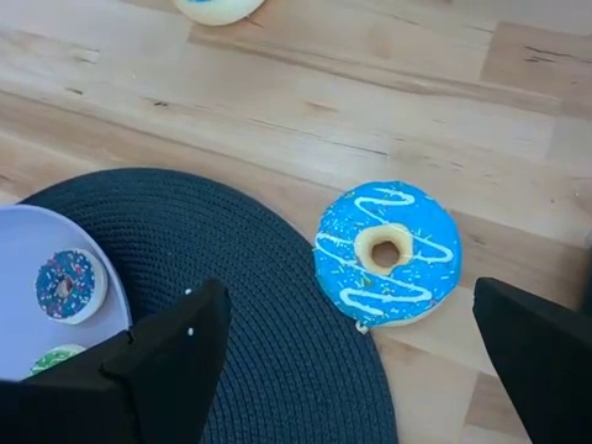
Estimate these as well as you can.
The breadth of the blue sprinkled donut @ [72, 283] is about 4.9 centimeters.
